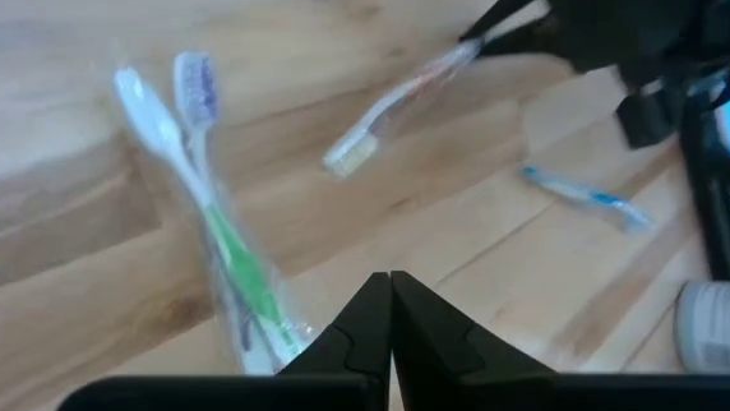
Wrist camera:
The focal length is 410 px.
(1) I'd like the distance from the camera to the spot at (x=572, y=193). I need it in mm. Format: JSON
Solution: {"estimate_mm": 331}
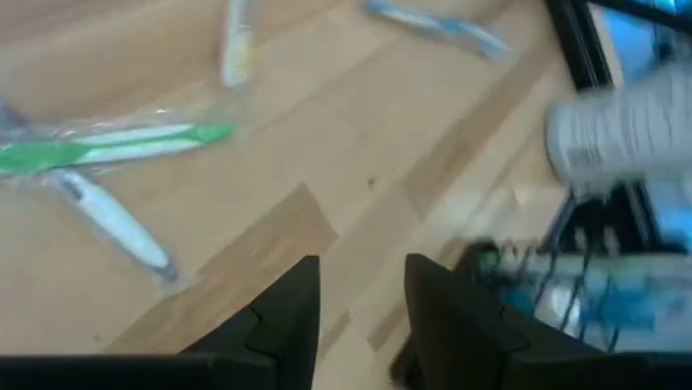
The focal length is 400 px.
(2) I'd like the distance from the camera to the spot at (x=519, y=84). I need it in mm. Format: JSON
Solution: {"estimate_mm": 450}
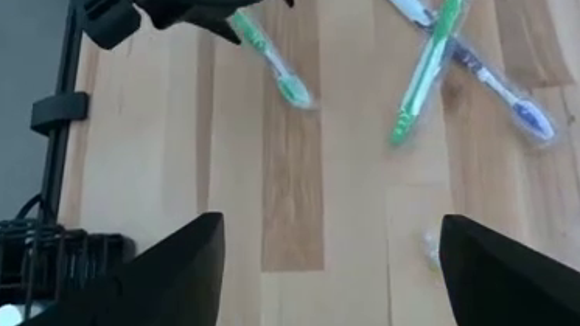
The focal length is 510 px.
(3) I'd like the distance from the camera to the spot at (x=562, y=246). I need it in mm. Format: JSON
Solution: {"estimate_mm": 307}
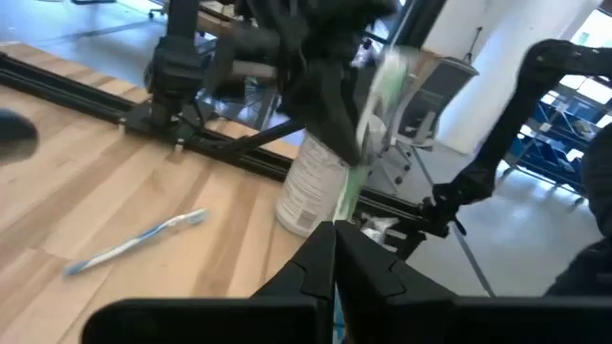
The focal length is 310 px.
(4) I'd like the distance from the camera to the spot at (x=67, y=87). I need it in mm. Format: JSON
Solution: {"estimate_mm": 590}
